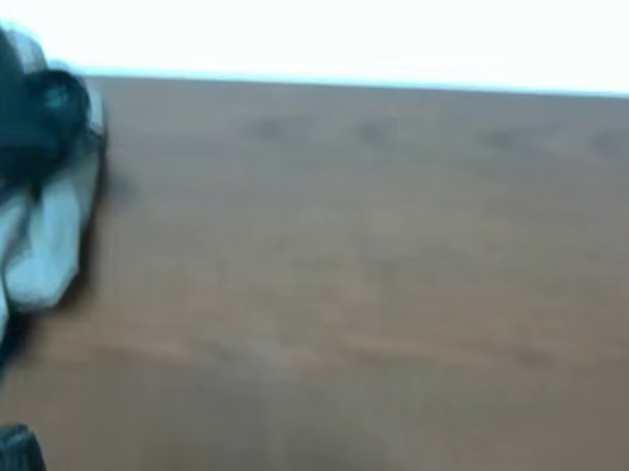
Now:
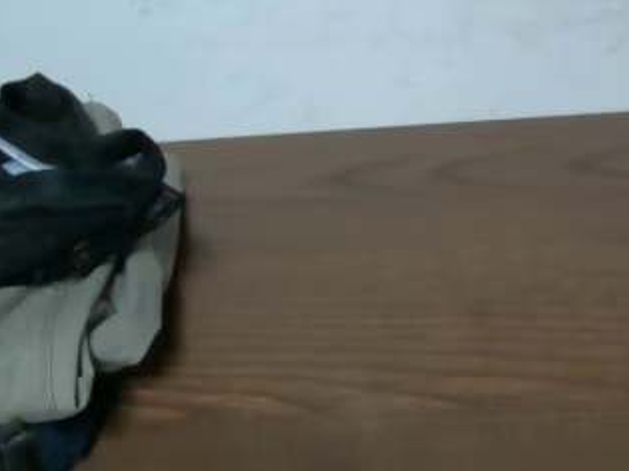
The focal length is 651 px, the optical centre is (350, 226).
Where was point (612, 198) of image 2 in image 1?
[519, 174]
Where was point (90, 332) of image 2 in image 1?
[5, 272]
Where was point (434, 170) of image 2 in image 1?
[357, 130]
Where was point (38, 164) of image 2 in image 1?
out of view
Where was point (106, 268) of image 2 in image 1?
[22, 204]
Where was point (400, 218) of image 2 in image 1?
[320, 176]
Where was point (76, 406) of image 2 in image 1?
out of view
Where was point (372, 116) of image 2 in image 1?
[301, 69]
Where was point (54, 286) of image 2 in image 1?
out of view
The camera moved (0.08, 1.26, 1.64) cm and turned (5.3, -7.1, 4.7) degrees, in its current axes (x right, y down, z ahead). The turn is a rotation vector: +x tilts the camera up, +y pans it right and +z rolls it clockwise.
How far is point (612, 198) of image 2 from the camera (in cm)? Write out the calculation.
In image 1: (519, 174)
Lens distortion: small
Without the rotation = (519, 174) rotated by (-5.3, 7.1, -4.7) degrees = (605, 216)
Disparity in y = 216 - 198 = 18 px
Pixels from centre = 216 - 226 = -10 px
Depth = (focal length * move down - pixels from centre * move ahead) / disparity = (651 * 1.26 - (-10) * 1.64) / 18 = (820.26 - (-16.4)) / 18 = 836.66 / 18 = 46.5 cm
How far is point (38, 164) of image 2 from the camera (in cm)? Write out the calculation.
In image 1: out of view, so can't triangulate
Depth by eye ~ 35.5 cm
